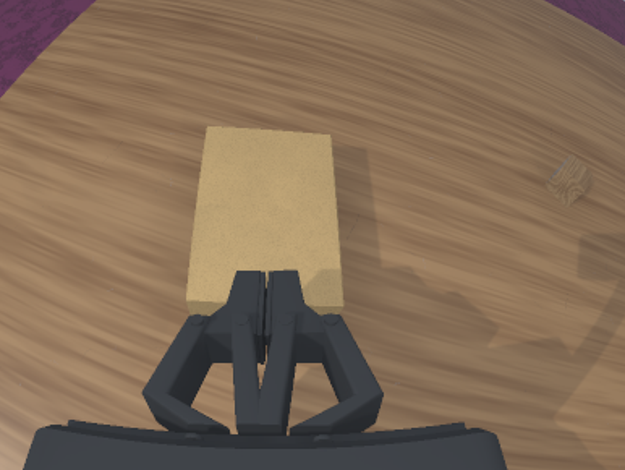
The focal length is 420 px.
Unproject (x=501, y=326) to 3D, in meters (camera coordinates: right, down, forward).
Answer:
(0.122, 0.059, 0.252)

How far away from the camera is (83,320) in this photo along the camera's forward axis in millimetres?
209

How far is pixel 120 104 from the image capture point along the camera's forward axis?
28.4 centimetres

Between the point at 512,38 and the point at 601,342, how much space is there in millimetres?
361

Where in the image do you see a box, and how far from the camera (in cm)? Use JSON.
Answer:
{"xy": [266, 216], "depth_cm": 22.2}

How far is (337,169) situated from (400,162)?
0.162ft

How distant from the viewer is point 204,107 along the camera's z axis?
0.967 feet

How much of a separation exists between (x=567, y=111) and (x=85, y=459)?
0.482 metres

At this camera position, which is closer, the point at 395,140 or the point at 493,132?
the point at 395,140

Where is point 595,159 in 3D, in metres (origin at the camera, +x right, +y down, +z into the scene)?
(0.283, -0.073, 0.355)

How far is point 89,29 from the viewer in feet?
1.054

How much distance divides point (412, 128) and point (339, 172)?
0.080 m

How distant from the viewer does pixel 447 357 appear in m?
0.237

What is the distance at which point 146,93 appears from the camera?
11.54 inches

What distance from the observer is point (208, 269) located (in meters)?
0.202

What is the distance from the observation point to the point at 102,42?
315 millimetres

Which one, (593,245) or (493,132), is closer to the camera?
(593,245)
